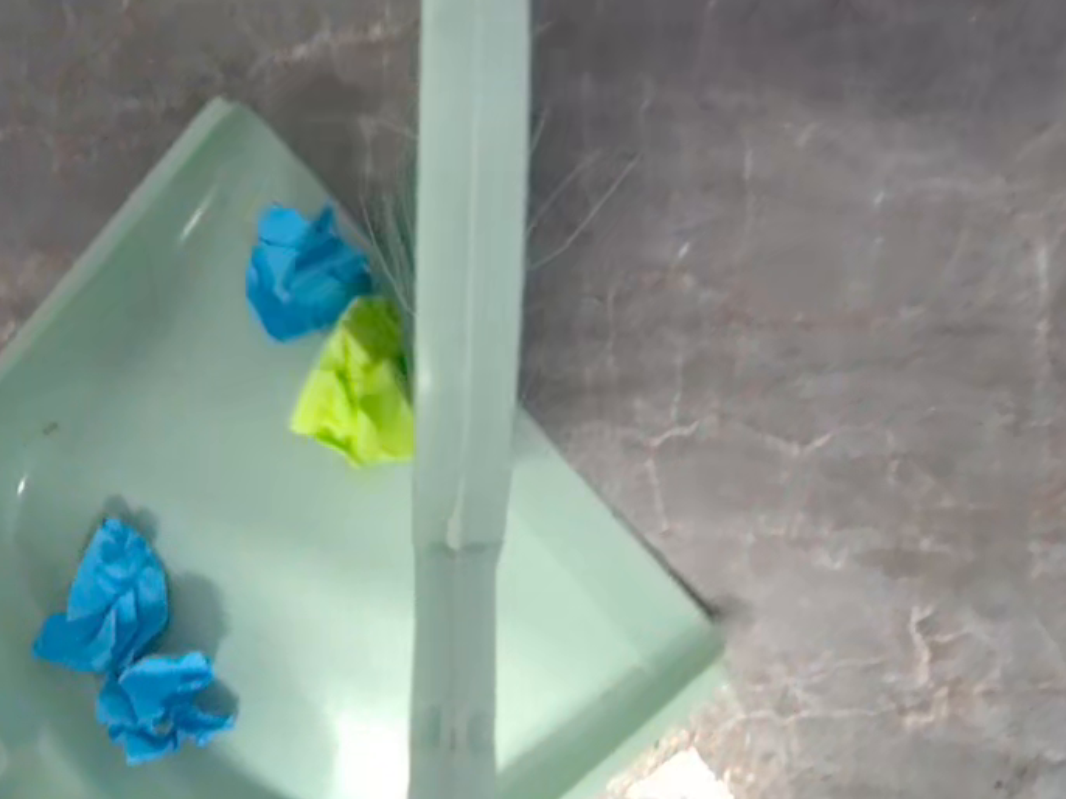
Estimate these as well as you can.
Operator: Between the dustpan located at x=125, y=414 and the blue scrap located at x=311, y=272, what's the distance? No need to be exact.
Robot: 6 cm
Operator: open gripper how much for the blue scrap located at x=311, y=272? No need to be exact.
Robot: 2 cm
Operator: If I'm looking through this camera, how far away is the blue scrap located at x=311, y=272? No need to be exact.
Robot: 21 cm
